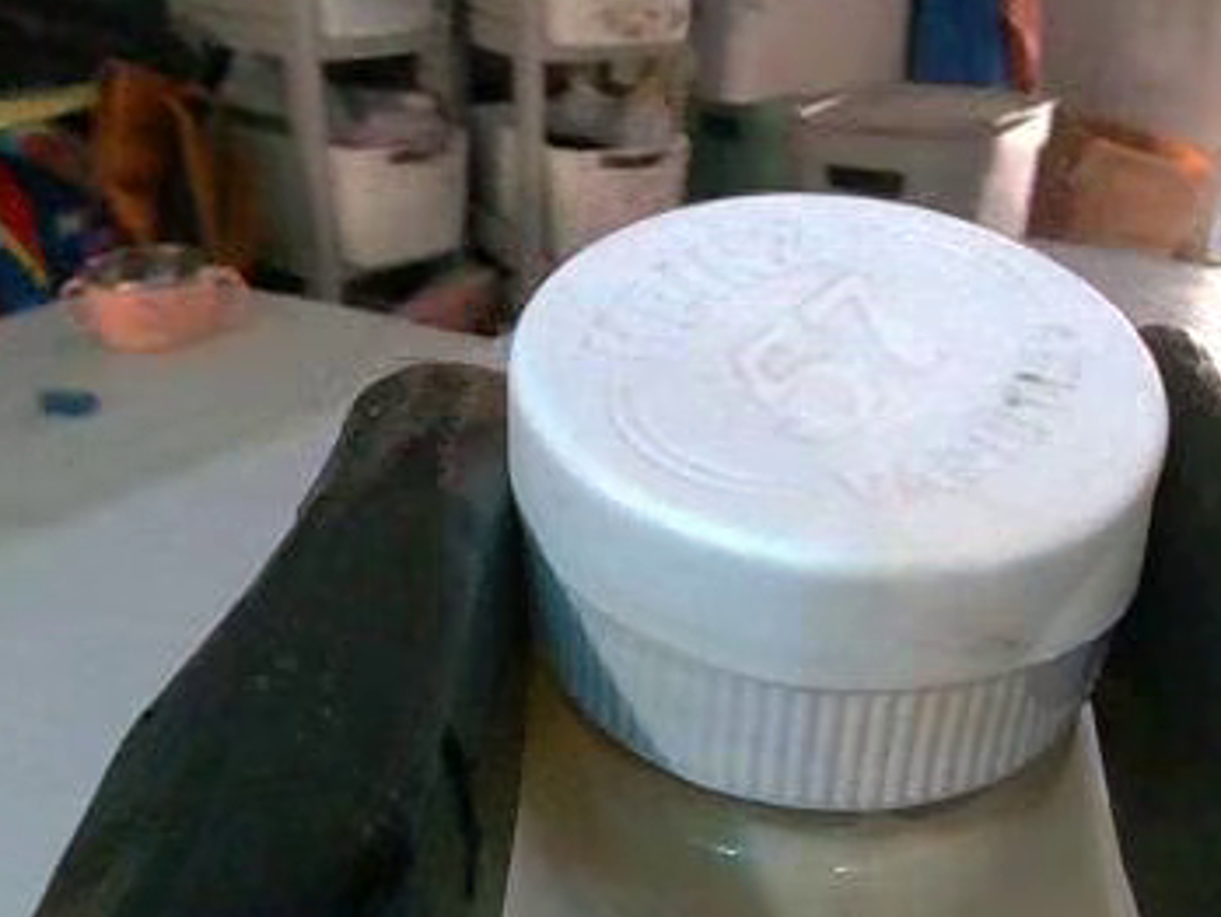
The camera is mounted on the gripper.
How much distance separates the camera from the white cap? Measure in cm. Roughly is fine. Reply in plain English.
Looks like 7cm.

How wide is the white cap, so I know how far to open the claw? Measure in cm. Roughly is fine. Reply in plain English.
About 3cm, judging by the image.

